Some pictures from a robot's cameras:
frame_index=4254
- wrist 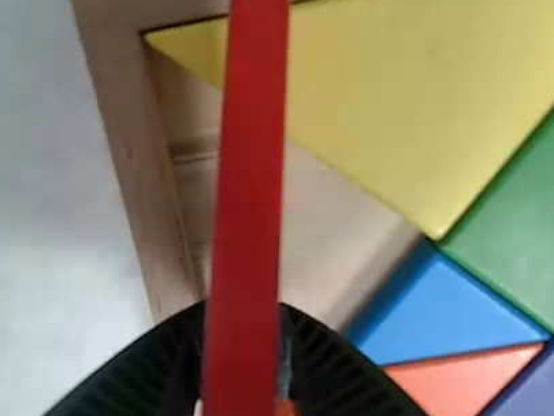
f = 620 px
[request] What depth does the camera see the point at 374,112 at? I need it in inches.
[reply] 5.0 in from the camera.
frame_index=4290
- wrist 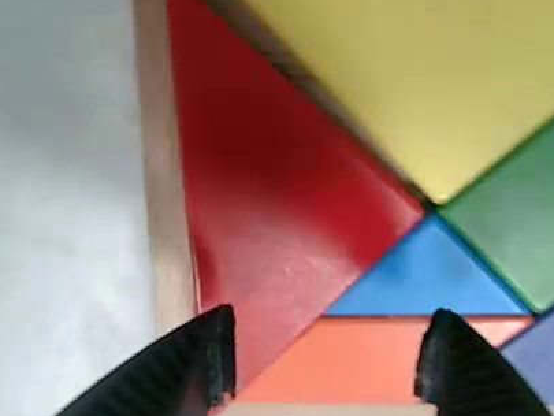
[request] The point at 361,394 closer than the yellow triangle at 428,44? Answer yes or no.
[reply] no
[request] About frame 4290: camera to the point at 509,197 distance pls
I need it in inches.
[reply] Close to 5.8 in.
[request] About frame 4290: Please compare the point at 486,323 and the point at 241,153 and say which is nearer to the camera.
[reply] The point at 241,153, it seems.
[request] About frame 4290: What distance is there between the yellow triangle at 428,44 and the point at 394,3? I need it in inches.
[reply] Roughly 0.4 in.
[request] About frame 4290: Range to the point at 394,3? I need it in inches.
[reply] Roughly 5.0 in.
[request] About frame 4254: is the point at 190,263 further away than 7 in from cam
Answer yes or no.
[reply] no
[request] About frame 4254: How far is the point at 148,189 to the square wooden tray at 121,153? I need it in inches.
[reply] Around 0.4 in, point to point.
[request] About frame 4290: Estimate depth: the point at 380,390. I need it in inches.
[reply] Approximately 6.6 in.
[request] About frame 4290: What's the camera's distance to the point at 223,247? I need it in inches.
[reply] 5.8 in, roughly.
